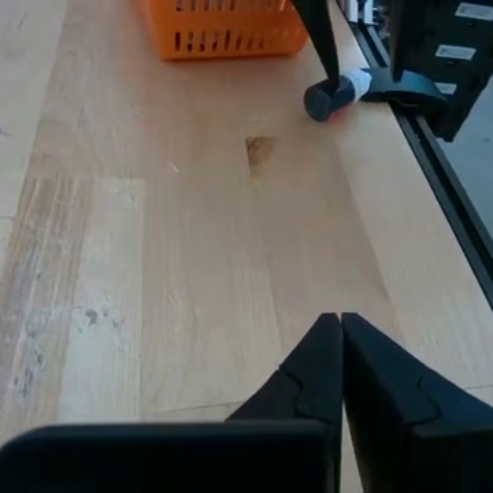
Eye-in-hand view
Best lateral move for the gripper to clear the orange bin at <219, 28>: right.
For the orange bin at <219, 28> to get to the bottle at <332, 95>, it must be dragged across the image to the right.
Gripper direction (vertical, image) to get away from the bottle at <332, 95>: down.
